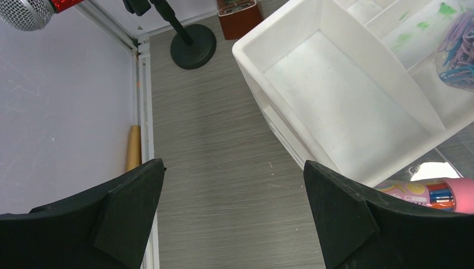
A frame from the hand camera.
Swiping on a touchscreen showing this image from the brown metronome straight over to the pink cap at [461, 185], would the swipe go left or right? right
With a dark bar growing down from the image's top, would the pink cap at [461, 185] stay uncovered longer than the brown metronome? yes
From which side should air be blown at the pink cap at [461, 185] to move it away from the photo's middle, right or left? left
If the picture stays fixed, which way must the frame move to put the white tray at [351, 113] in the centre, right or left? right
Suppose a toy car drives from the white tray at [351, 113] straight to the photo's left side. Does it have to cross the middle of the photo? yes
